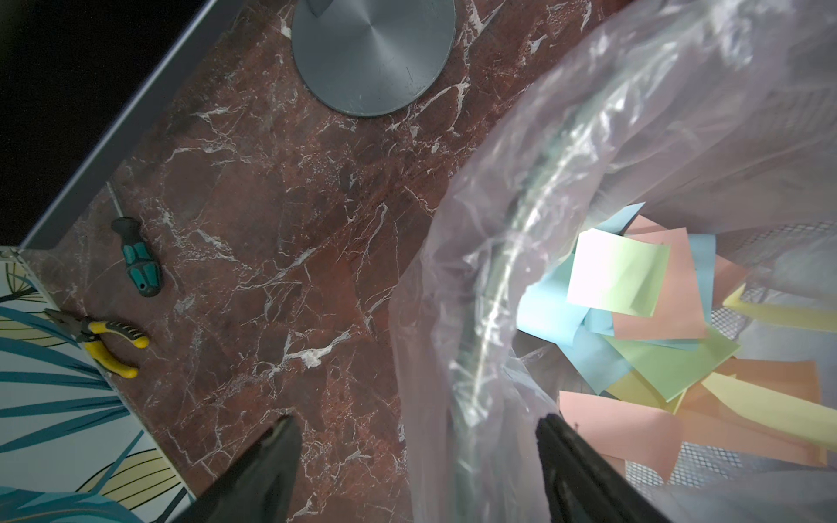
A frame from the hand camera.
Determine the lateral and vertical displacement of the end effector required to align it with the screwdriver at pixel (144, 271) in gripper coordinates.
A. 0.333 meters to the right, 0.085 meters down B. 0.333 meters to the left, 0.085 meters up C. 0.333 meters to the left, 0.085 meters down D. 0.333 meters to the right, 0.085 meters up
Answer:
C. 0.333 meters to the left, 0.085 meters down
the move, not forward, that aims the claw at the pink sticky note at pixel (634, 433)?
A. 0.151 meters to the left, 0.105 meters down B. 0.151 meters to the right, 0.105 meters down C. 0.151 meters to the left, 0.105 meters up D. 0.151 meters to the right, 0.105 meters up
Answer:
B. 0.151 meters to the right, 0.105 meters down
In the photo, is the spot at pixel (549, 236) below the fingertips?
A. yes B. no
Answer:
B. no
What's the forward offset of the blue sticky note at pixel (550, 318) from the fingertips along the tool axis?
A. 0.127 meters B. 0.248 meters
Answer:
A. 0.127 meters
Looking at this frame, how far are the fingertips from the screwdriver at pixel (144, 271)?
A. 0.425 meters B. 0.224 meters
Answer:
A. 0.425 meters
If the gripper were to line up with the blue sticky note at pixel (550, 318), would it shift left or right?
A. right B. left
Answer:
A. right
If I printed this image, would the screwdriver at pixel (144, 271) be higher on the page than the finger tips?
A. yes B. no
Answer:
A. yes
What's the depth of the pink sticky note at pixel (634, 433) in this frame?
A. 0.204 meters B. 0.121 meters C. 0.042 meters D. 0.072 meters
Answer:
A. 0.204 meters
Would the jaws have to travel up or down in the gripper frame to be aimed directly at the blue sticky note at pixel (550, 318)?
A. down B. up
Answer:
A. down
